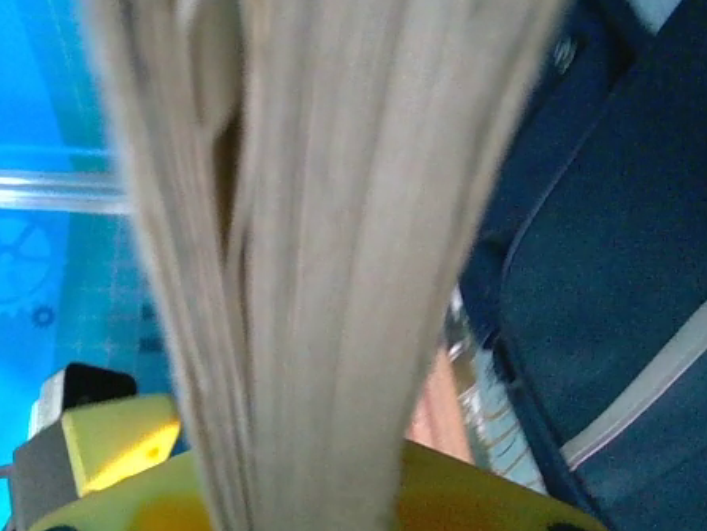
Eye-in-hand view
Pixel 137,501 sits 68 millimetres from the camera.
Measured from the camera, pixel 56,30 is 555 millimetres away.
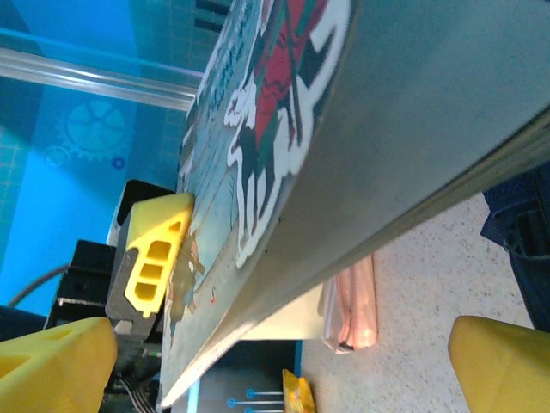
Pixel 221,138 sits 152 millimetres from the camera.
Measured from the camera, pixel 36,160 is 686 millimetres away.
